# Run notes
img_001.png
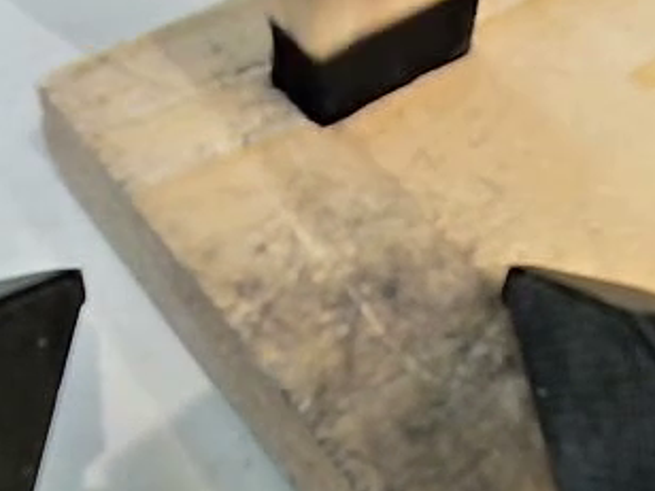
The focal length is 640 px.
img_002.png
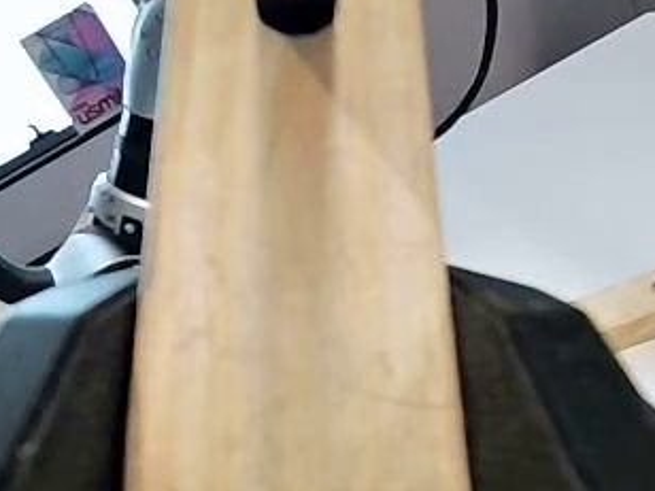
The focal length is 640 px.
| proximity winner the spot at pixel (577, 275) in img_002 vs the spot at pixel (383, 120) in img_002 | spot at pixel (383, 120) in img_002 |
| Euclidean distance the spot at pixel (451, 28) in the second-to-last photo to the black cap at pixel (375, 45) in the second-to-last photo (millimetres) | 17 |
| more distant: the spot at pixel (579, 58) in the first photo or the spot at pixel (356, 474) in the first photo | spot at pixel (579, 58) in the first photo |
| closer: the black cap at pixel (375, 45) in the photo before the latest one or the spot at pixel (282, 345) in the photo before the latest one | spot at pixel (282, 345) in the photo before the latest one |
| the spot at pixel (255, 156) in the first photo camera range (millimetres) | 104 |
